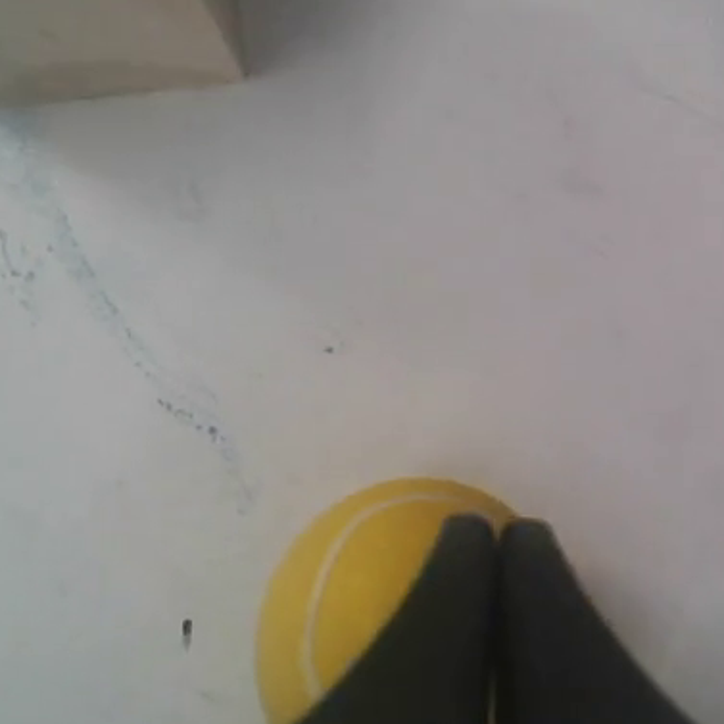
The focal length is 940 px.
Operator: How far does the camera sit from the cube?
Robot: About 16.9 cm.
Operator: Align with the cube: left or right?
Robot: Left.
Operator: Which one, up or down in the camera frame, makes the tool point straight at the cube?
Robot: Up.
